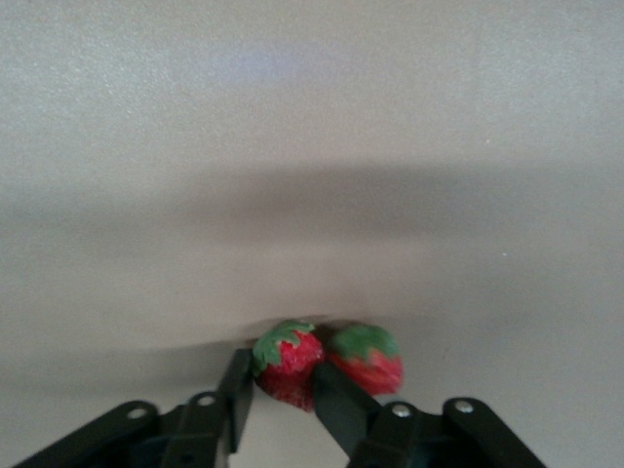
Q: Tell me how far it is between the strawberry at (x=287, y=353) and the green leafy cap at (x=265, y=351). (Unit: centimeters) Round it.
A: Around 1 cm
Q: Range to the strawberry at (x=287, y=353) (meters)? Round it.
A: Around 0.14 m
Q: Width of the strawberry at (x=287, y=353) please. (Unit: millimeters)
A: Around 25 mm
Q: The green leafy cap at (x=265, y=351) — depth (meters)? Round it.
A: Around 0.15 m
